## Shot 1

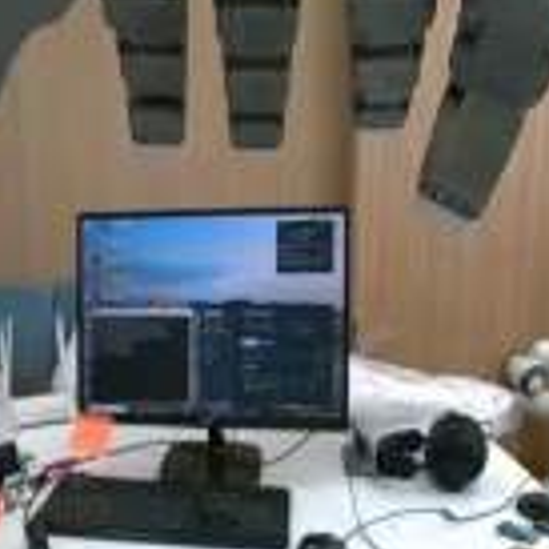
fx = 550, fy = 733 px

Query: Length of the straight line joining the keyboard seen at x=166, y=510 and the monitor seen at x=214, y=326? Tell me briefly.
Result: It's about 0.29 metres.
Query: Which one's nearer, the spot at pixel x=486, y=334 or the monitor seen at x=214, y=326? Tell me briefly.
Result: That's the monitor seen at x=214, y=326.
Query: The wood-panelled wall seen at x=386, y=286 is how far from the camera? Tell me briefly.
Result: Looks like 2.65 metres.
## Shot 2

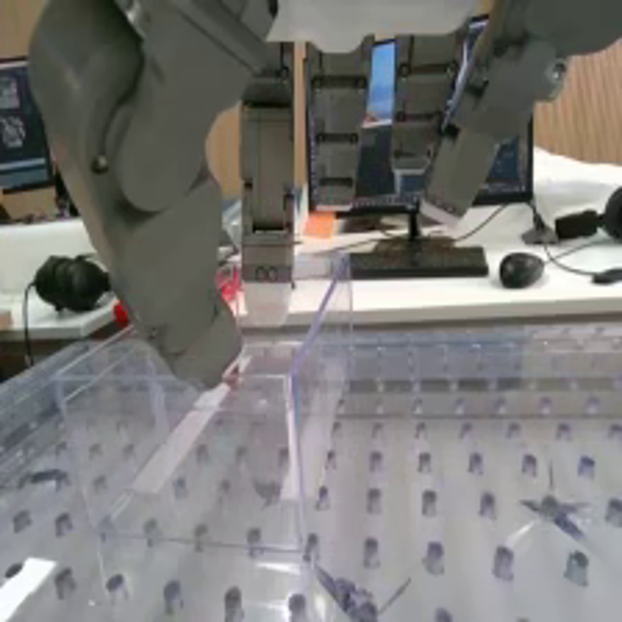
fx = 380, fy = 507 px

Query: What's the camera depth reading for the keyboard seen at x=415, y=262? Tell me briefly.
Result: 0.81 metres from the camera.
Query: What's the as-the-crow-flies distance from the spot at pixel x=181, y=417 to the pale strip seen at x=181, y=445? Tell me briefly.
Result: approx 0.01 metres
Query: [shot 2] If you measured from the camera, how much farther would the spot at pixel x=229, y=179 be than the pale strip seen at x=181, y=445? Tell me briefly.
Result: The spot at pixel x=229, y=179 is 2.63 metres farther back.
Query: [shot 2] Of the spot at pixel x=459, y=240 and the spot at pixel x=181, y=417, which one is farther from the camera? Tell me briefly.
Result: The spot at pixel x=459, y=240.
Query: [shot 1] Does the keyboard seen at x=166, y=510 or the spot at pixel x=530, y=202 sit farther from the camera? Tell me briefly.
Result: The spot at pixel x=530, y=202 is the farther one.
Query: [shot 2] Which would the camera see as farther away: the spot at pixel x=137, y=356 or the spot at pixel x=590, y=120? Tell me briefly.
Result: The spot at pixel x=590, y=120 is further.
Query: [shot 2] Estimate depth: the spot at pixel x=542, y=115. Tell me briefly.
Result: Approximately 2.17 metres.
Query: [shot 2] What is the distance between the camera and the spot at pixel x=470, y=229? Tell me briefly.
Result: It's about 1.12 metres away.
